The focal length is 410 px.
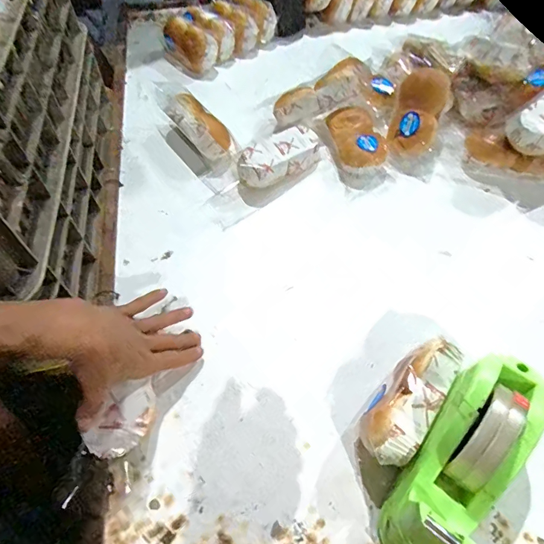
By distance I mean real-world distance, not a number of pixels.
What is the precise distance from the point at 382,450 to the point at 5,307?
0.347 metres

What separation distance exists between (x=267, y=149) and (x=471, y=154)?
1.066 feet

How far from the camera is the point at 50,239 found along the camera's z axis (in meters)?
0.470

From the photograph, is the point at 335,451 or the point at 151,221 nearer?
the point at 335,451

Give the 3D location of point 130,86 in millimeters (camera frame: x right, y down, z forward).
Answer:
(-293, -384, 851)

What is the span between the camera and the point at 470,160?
2.157 ft

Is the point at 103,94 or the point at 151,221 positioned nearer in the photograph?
the point at 151,221

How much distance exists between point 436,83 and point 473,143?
0.112m

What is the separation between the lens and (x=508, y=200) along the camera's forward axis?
633 millimetres

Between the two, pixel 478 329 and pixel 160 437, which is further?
pixel 478 329

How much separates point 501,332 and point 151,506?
456 millimetres

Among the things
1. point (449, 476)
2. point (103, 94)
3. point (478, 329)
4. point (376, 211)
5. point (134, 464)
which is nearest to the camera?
point (449, 476)

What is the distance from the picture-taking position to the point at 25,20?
1.620 feet

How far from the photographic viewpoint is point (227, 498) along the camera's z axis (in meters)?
0.429

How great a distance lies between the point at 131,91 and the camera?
0.831 m

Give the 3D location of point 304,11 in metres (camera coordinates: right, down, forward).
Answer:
(0.073, -0.580, 0.917)

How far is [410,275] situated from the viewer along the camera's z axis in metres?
0.558

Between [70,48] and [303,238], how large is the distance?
478 millimetres

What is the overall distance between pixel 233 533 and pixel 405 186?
1.723 feet

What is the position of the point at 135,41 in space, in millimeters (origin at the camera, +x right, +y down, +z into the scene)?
(-306, -516, 922)

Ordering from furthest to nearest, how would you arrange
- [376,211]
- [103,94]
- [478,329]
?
[103,94] > [376,211] > [478,329]

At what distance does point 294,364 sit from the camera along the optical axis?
503 mm

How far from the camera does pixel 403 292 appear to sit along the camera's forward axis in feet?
1.788
